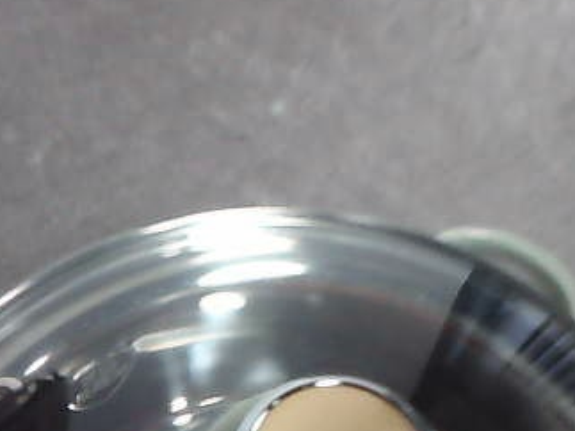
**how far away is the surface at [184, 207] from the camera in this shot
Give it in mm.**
Around 476 mm.

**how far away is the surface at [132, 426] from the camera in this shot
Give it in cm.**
Around 27.6 cm.

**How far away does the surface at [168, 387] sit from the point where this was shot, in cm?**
Around 27.6 cm.

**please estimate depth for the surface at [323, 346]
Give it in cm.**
Around 28.4 cm.

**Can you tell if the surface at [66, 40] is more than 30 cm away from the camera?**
Yes.

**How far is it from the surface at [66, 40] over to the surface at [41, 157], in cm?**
Around 11.7 cm.

